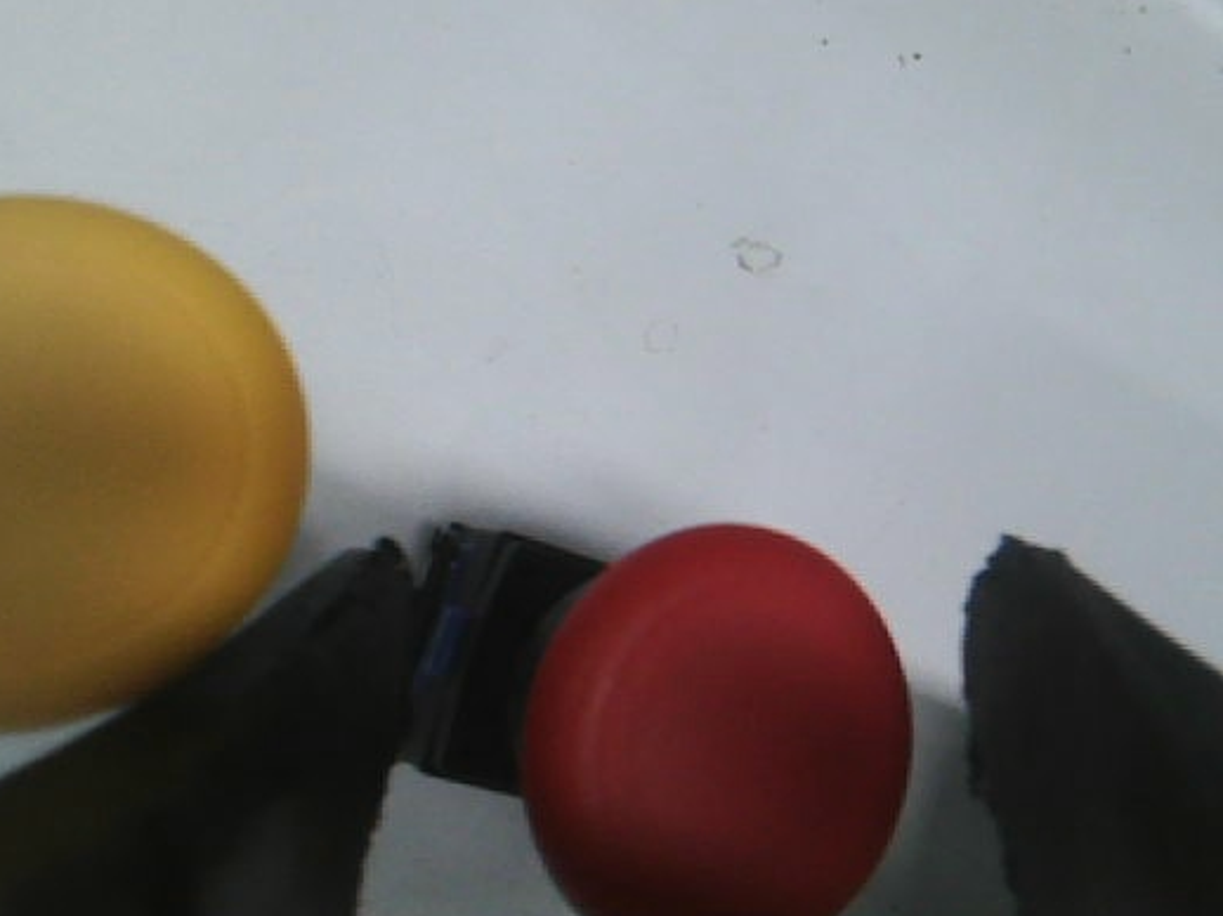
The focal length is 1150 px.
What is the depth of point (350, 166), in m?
0.174
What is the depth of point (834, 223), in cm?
20.9
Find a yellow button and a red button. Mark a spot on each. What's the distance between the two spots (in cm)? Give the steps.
Yellow button: pixel (126, 423), depth ≈ 8.8 cm
Red button: pixel (721, 723), depth ≈ 10.6 cm
Difference in the image plane ≈ 5.3 cm
Depth difference = 10.6 - 8.8 = 1.8 cm
Total distance = √(difference in the image plane² + depth difference²) = √(5.3² + 1.8²) = 5.6 cm
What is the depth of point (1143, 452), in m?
0.233
